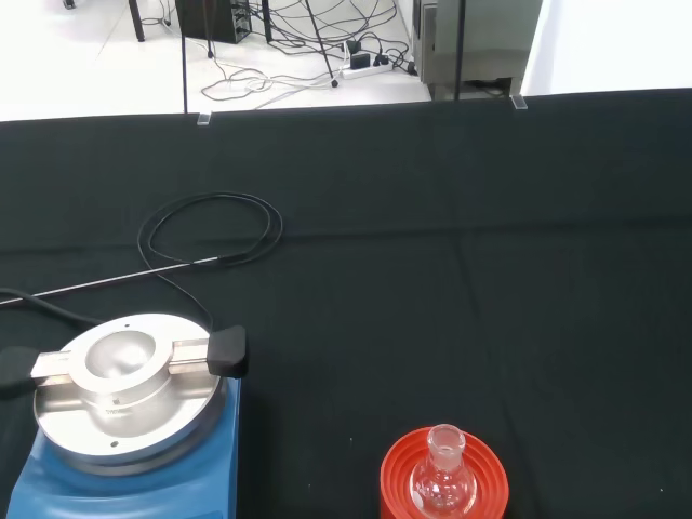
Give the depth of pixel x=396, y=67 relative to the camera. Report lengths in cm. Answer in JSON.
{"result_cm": 294.9}

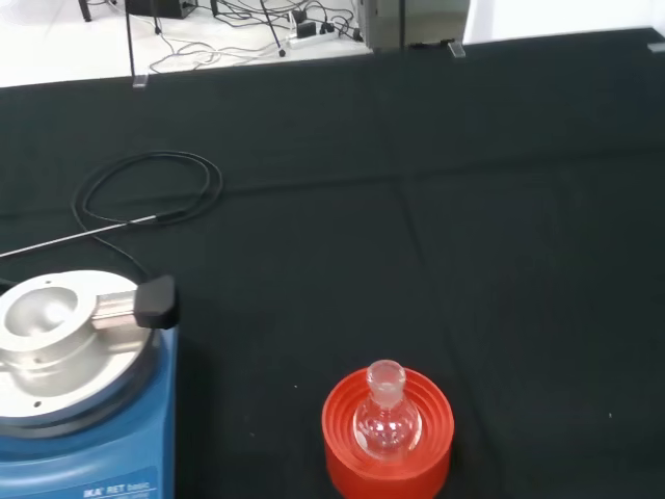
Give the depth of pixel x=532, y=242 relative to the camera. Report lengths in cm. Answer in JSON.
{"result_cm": 67.0}

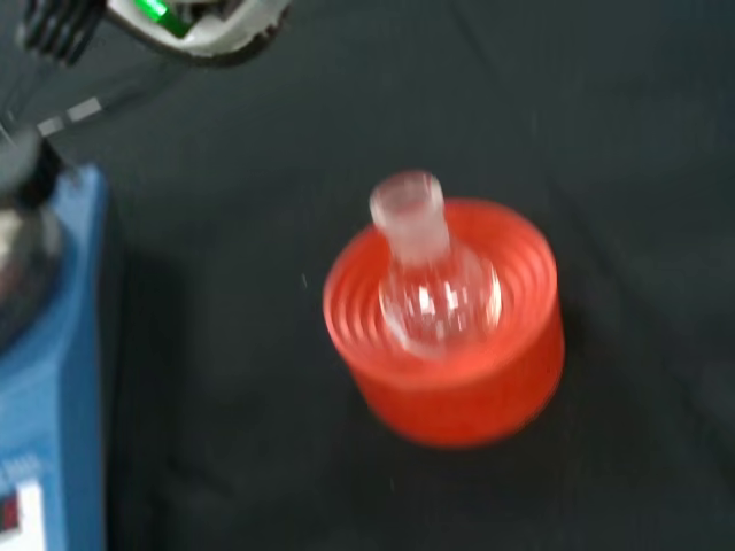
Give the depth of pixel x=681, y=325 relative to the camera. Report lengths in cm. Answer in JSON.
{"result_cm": 29.6}

